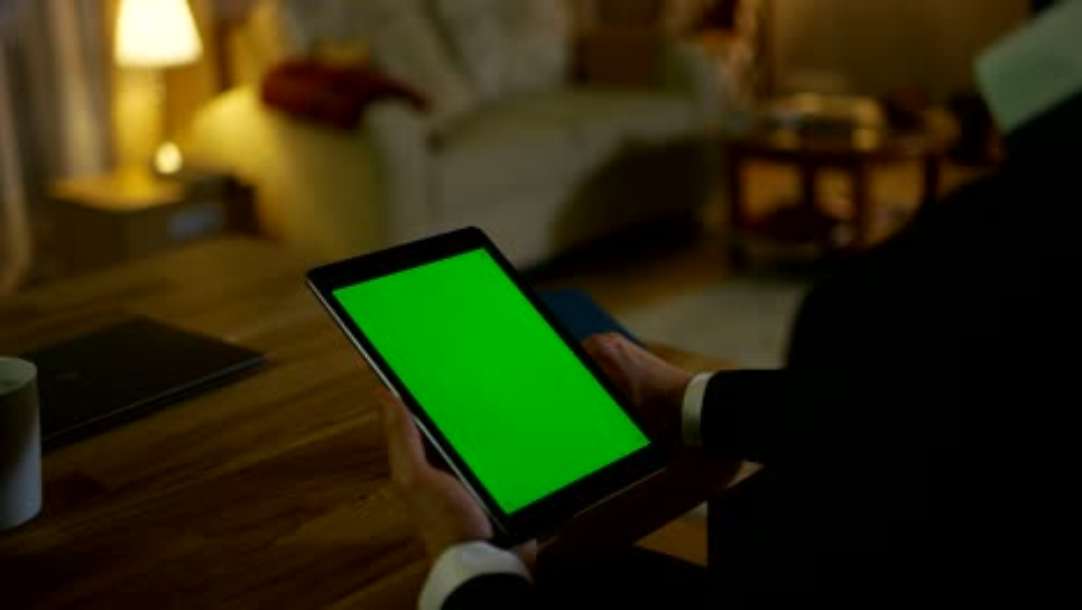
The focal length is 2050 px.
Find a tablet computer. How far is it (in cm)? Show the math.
Location: (488, 380)
Edge pixels: (364, 255), (609, 495)
Span in the image = sqrt((609 - 364)^2 + (495 - 255)^2) = 343 px
Physical span: about 24.8 cm
Depth = focal length * physical span / span in the image = 2050 * 24.8 / 343 = 148.2 cm
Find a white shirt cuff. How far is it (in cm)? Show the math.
Location: (694, 410)
Edge pixels: (690, 444), (701, 373)
Span in the image = sqrt((701 - 690)^2 + (444 - 373)^2) = 72 px
Physical span: about 5.4 cm
Depth = focal length * physical span / span in the image = 2050 * 5.4 / 72 = 153.8 cm
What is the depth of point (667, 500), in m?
1.523
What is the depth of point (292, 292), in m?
1.859
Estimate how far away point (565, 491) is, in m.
1.452
